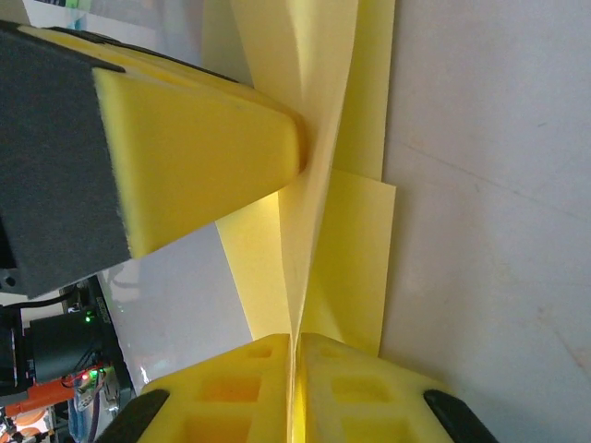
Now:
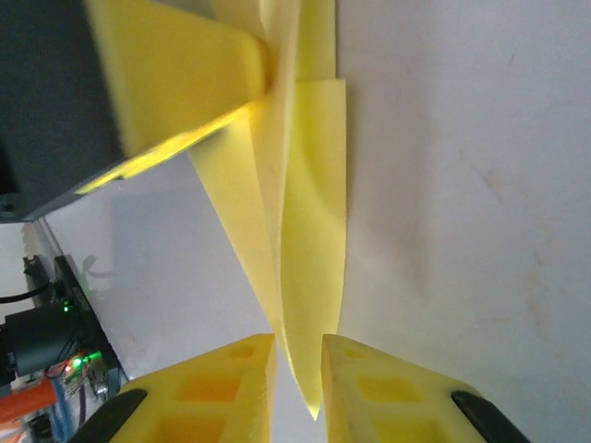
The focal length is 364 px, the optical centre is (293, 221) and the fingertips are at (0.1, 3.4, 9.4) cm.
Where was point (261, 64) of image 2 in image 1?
[297, 146]
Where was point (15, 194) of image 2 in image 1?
[15, 269]
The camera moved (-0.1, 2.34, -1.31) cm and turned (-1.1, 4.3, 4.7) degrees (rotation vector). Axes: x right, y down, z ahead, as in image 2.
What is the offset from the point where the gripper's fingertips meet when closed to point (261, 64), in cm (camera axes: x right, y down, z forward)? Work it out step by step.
Match in image 1: (297, 146)
Lens distortion: small
Corrected for the turn = (297, 146) rotated by (1.1, -4.3, -4.7) degrees = (263, 140)
Shift in y = 140 − 64 = 76 px
Pixels from centre = 140 − 221 = -81 px
Depth = (focal length × move down − pixels from centre × move ahead) ÷ shift = (364 × 2.34 − (-81) × (-1.31)) ÷ 76 = (851.76 − 106.11) ÷ 76 = 745.65 ÷ 76 = 9.8 cm
Right of the camera = (x − centre x) × depth ÷ focal length = (261 − 293) × 9.8 ÷ 364 = -0.9 cm
Down from the camera = (y − centre y) × depth ÷ focal length = (64 − 221) × 9.8 ÷ 364 = -4.2 cm
From the fingertips = (right, down, depth) − fingertips = (-0.9, -4.2, 9.8) − (0.1, 3.4, 9.4) = (-1.0, -7.6, 0.4) cm
Between the fingers? no
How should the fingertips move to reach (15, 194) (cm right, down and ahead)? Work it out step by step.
Match in image 1: (15, 269)
Lens distortion: small
Corrected for the turn = (15, 269) rotated by (1.1, -4.3, -4.7) degrees = (-25, 290)
Shift in y = 290 − 194 = 96 px
Pixels from centre = 290 − 221 = 69 px
Depth = (focal length × move down − pixels from centre × move ahead) ÷ shift = (364 × 2.34 − 69 × (-1.31)) ÷ 96 = (851.76 − (-90.39)) ÷ 96 = 942.15 ÷ 96 = 9.8 cm
Right of the camera = (x − centre x) × depth ÷ focal length = (15 − 293) × 9.8 ÷ 364 = -7.5 cm
Down from the camera = (y − centre y) × depth ÷ focal length = (194 − 221) × 9.8 ÷ 364 = -0.7 cm
From the fingertips = (right, down, depth) − fingertips = (-7.5, -0.7, 9.8) − (0.1, 3.4, 9.4) = (-7.6, -4.1, 0.4) cm
Between the fingers? no
